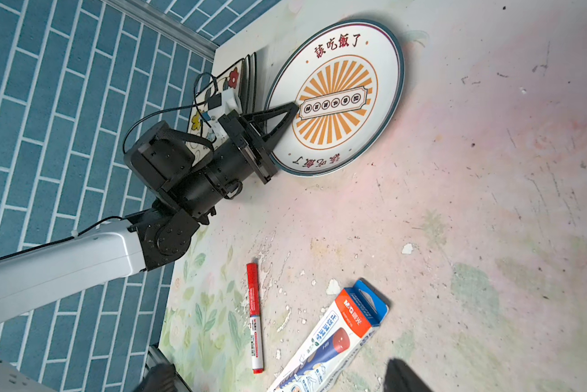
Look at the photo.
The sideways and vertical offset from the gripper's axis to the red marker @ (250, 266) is 3.2 cm left and 21.0 cm down.
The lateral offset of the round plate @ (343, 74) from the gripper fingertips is 9.8 cm right.
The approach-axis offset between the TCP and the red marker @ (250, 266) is 32.2 cm.
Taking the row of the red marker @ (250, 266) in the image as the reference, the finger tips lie below it.
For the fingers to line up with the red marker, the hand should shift 3.2 cm left.
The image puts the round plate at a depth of 40.4 cm.
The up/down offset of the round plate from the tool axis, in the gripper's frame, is 5.0 cm up.
